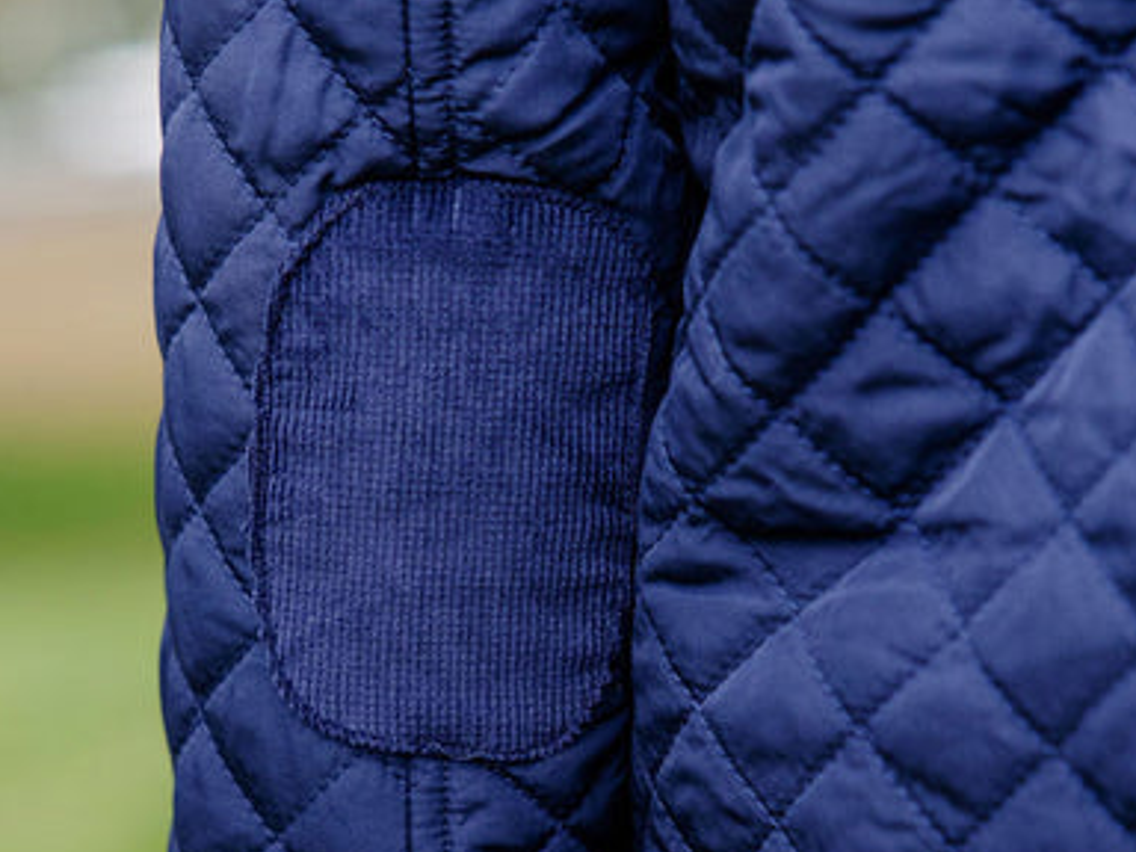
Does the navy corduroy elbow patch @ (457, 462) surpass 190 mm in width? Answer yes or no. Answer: no
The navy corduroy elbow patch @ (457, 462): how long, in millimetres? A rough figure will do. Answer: 120 mm end to end.
